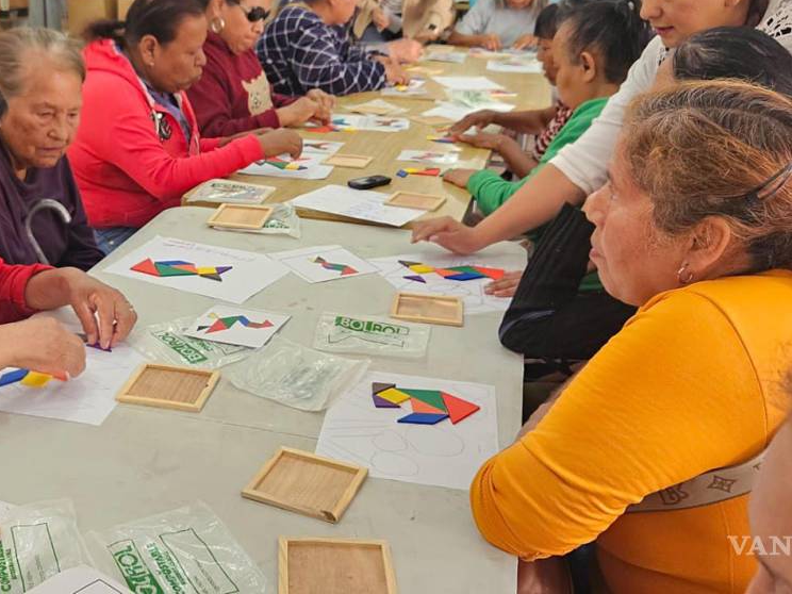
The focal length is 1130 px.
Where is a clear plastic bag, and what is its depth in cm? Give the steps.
Location: (297, 375)
Edge pixels: (226, 374), (359, 376)
Apparent span = √((359 - 226)² + (376 - 374)²) = 133 px
True span ≈ 21.6 cm
Depth = focal length · true span / apparent span = 1130 · 21.6 / 133 = 183.5 cm
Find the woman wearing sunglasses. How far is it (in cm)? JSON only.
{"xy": [237, 55], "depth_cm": 376.5}
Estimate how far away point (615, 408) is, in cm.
137.3
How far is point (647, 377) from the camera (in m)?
1.36
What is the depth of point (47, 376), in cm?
177.8
